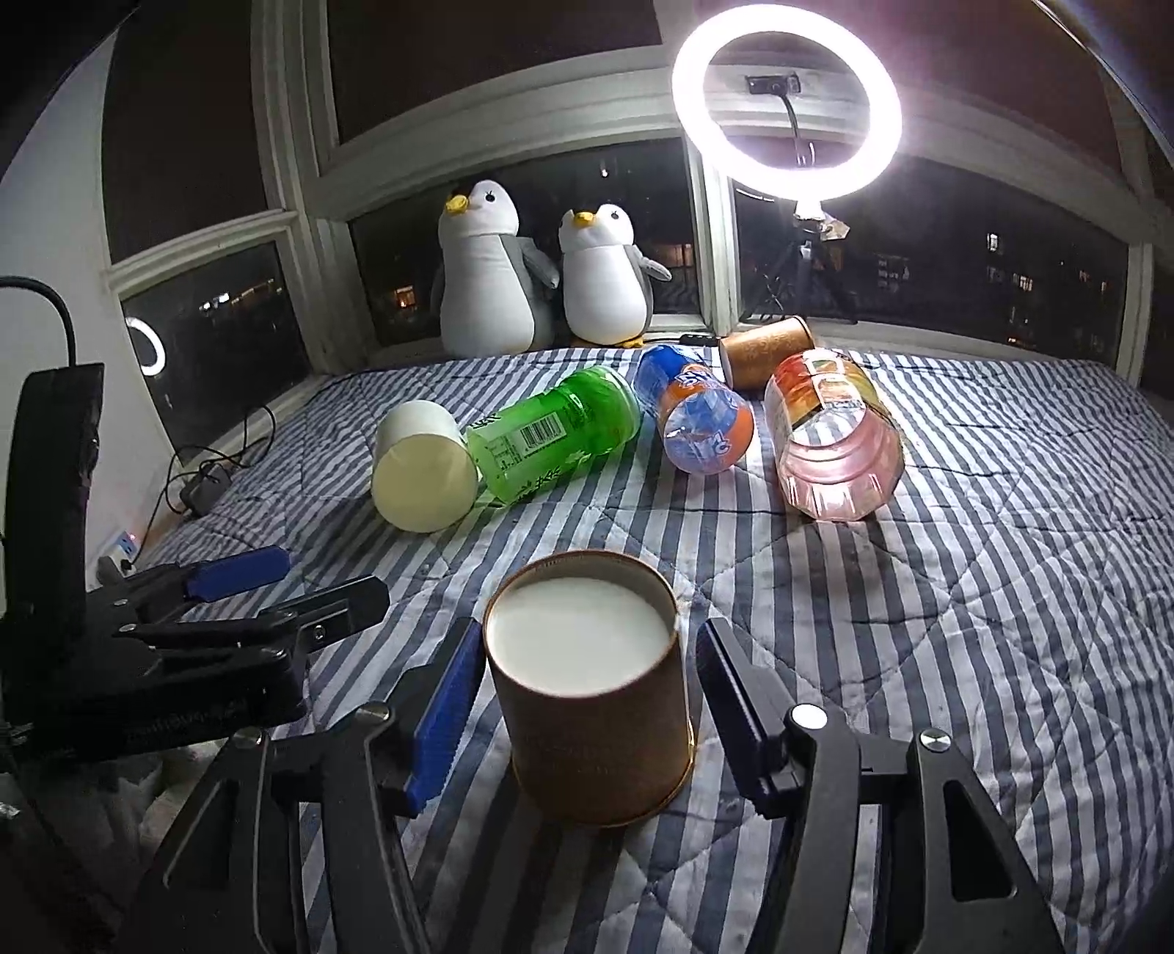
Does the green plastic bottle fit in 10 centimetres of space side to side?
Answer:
Yes.
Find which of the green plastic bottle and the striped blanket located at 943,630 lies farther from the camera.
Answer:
The green plastic bottle.
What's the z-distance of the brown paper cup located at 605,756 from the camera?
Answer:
Roughly 11.1 centimetres.
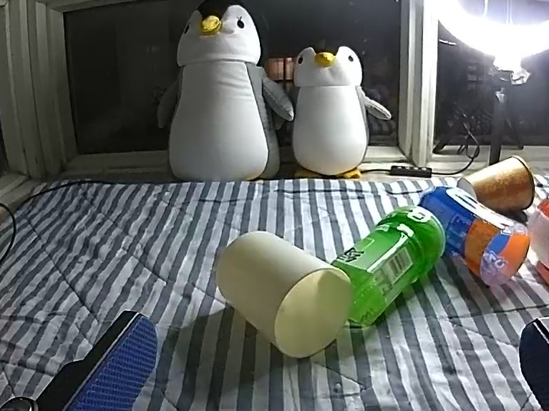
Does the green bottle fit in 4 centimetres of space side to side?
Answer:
No.
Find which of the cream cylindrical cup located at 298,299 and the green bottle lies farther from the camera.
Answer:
The green bottle.
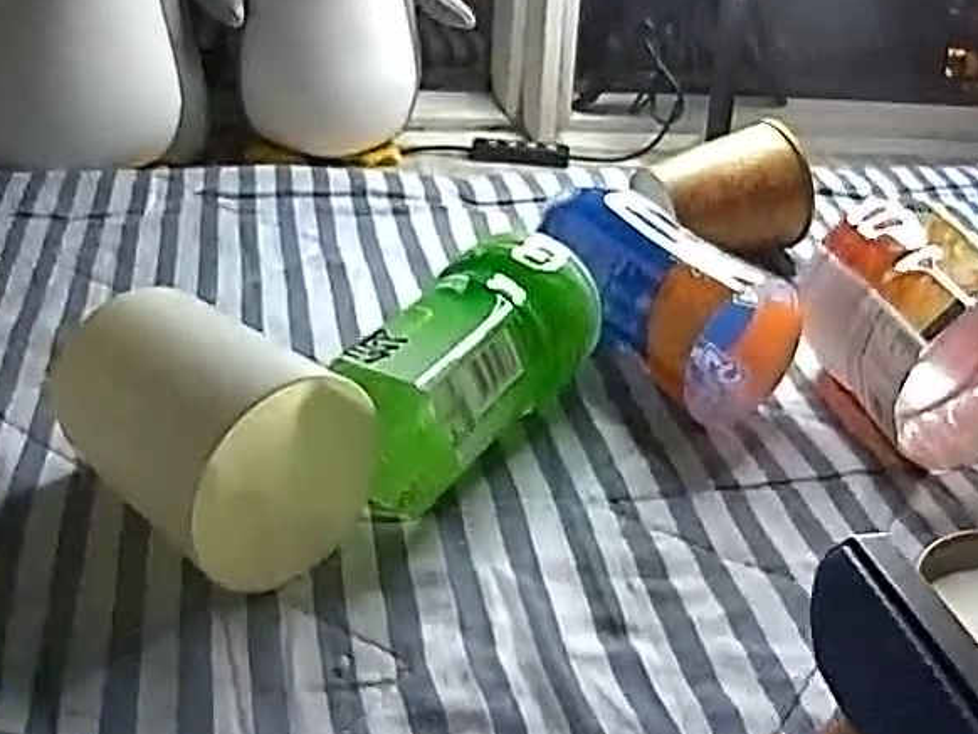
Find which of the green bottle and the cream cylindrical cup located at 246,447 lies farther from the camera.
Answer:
The green bottle.
